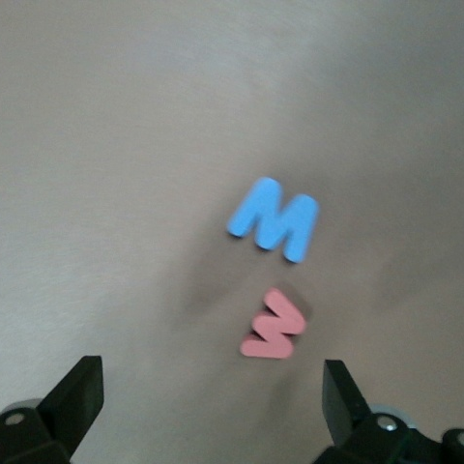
(1) how much to move the arm left or right and up or down so it lines up with the small blue letter
[inches] No need to be exact.
Solution: right by 1, up by 3
